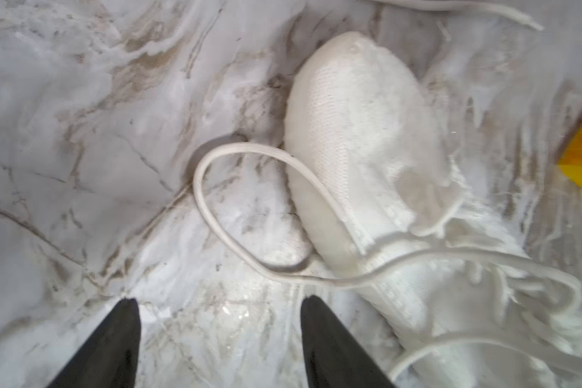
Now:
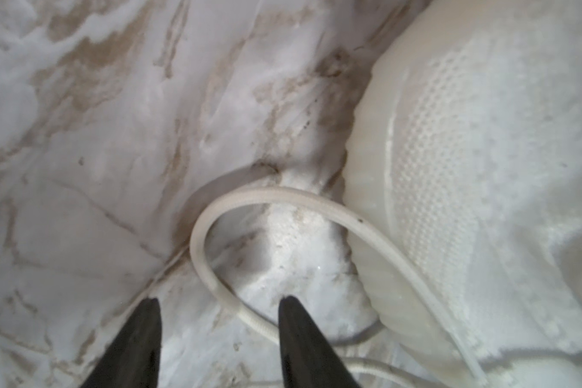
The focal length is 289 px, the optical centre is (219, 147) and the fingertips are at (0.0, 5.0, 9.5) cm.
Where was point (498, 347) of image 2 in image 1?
[372, 237]
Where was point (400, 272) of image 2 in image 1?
[313, 184]
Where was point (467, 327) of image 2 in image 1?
[353, 223]
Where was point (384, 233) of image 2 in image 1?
[305, 164]
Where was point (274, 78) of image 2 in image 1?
[245, 85]
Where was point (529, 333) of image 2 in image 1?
[386, 224]
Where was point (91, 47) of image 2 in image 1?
[148, 57]
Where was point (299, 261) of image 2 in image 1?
[260, 201]
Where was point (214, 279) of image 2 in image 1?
[206, 208]
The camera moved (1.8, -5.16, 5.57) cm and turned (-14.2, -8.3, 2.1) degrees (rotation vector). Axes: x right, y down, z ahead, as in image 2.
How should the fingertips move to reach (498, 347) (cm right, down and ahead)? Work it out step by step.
In image 1: (372, 237)
Lens distortion: small
With the camera's turn undone = (372, 237) rotated by (14.2, 8.3, -2.1) degrees = (424, 161)
Parallax in y = 161 - 347 = -186 px
Pixels from centre = 161 - 147 = 14 px
Depth = (focal length * move down - pixels from centre * move ahead) / parallax = (289 * (-5.16) - 14 * 5.57) / (-186) = (-1491.24 - 77.98) / (-186) = -1569.22 / (-186) = 8.4 cm
Right of the camera ≈ 8.2 cm
Down from the camera ≈ 5.5 cm
From the fingertips = (right, down, depth) - fingertips = (8.2, 5.5, 8.4) - (0.0, 5.0, 9.5) = (8.2, 0.5, -1.1) cm
Between the fingers? no
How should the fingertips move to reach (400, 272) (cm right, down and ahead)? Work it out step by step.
In image 1: (313, 184)
Lens distortion: small
With the camera's turn undone = (313, 184) rotated by (14.2, 8.3, -2.1) degrees = (362, 107)
Parallax in y = 107 - 272 = -165 px
Pixels from centre = 107 - 147 = -40 px
Depth = (focal length * move down - pixels from centre * move ahead) / parallax = (289 * (-5.16) - (-40) * 5.57) / (-165) = (-1491.24 - (-222.8)) / (-165) = -1268.44 / (-165) = 7.7 cm
Right of the camera ≈ 4.8 cm
Down from the camera ≈ 3.1 cm
From the fingertips = (right, down, depth) - fingertips = (4.8, 3.1, 7.7) - (0.0, 5.0, 9.5) = (4.8, -1.9, -1.8) cm
Between the fingers? no
